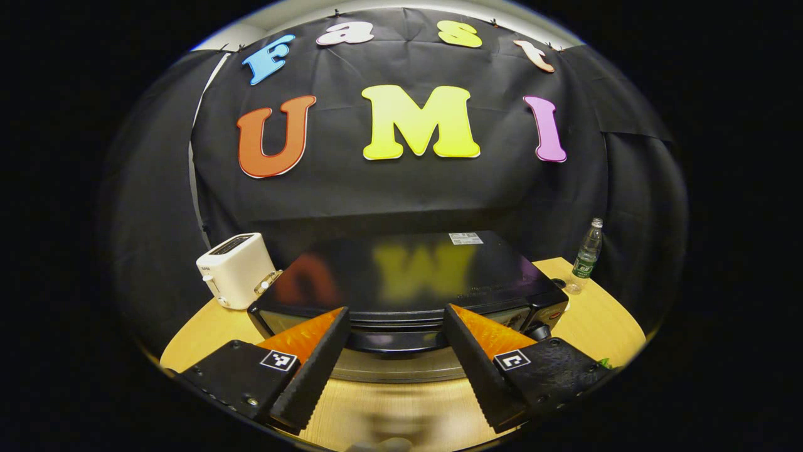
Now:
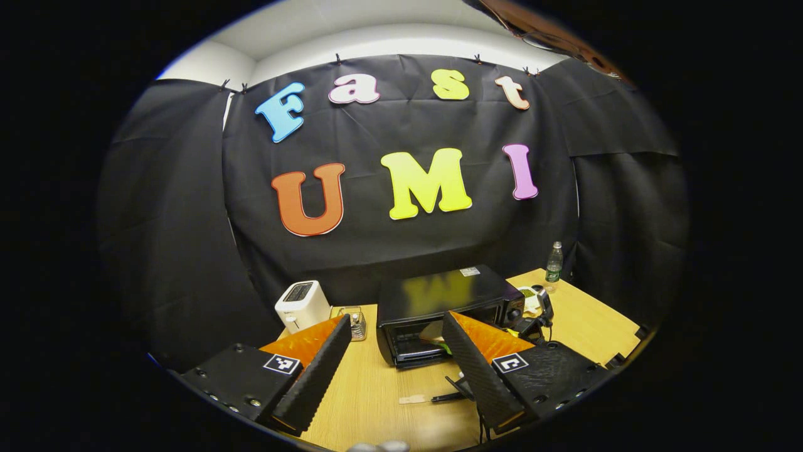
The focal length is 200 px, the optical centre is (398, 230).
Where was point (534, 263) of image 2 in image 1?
[554, 249]
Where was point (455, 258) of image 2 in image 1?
[451, 223]
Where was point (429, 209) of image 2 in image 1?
[419, 151]
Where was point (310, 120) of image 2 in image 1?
[291, 62]
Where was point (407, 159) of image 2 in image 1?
[396, 91]
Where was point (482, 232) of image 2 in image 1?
[490, 194]
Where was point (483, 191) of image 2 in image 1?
[497, 141]
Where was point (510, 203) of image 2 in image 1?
[532, 163]
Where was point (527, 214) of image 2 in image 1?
[551, 185]
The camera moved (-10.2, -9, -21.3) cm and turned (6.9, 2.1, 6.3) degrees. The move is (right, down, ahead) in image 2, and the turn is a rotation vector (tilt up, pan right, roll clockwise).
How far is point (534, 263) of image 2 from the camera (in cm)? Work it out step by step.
Match in image 1: (554, 249)
Lens distortion: too large to triangulate
Depth ≈ 82.0 cm
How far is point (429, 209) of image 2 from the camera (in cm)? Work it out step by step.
Match in image 1: (419, 151)
Lens distortion: too large to triangulate
Depth ≈ 74.0 cm
